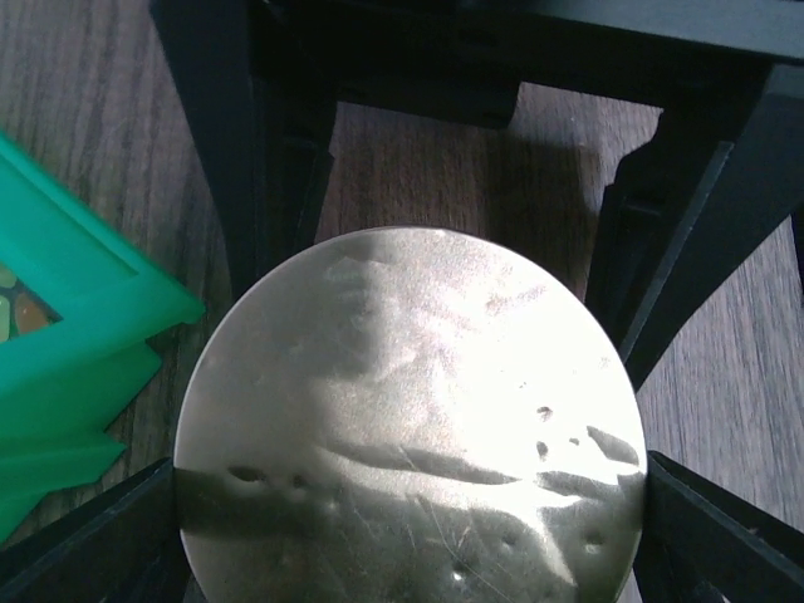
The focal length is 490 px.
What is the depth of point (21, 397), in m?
0.106
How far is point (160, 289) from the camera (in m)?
0.127
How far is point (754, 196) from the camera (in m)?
0.083
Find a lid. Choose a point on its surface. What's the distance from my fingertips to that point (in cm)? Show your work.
Where the fingertips would meet: at (410, 485), depth ≈ 9.5 cm
Lid: at (415, 402), depth ≈ 8.4 cm
Forward = object depth - fingertip depth = 8.4 - 9.5 = -1.1 cm
Right of the fingertips ≈ 0.1 cm
Down from the fingertips ≈ -1.8 cm
Distance = √(forward² + right² + down²) = √((-1.1)² + 0.1² + (-1.8)²) = 2.1 cm
